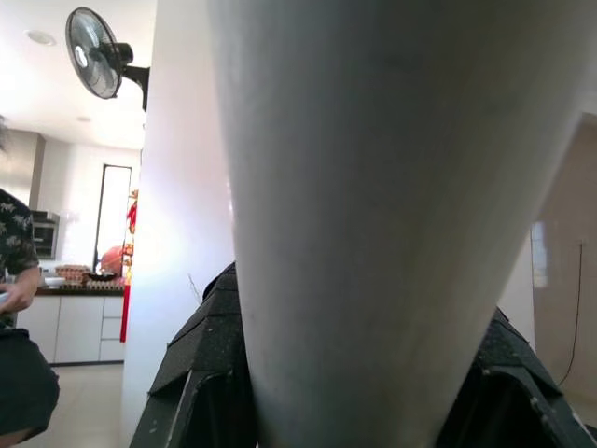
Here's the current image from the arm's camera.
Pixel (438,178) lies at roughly 1.8 inches from the camera.
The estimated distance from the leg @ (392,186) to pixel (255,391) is 1.6 inches.
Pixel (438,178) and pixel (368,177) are 0.3 inches apart.
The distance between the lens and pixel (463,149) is 1.8 inches.
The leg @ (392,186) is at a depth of 1.9 inches.
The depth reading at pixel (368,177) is 1.9 inches.
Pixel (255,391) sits 2.4 inches from the camera.
